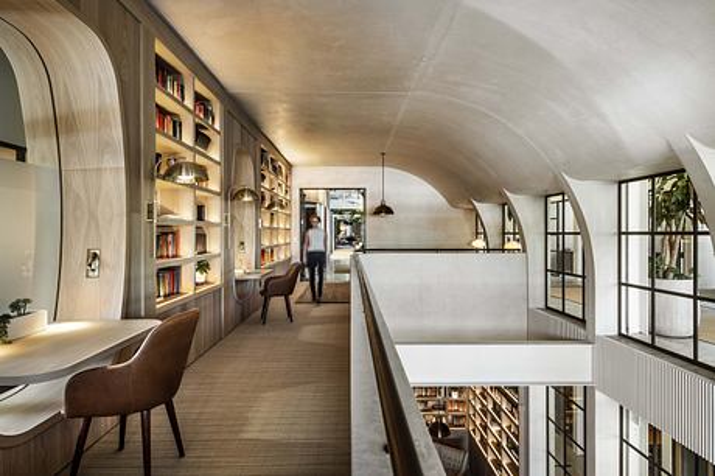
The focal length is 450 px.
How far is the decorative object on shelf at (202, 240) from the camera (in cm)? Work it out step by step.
Opposite edges: (200, 226), (201, 254)
True size ≈ 35.5 cm
Size in the image = sqrt((201 - 200)^2 + (254 - 226)^2) = 28 px
Depth = focal length * true size / size in the image = 450 * 35.5 / 28 = 570.5 cm
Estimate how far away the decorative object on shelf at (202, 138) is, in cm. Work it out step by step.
Opposite edges: (202, 125), (200, 148)
True size ≈ 28.4 cm
Size in the image = sqrt((202 - 200)^2 + (148 - 125)^2) = 23 px
Depth = focal length * true size / size in the image = 450 * 28.4 / 23 = 555.7 cm
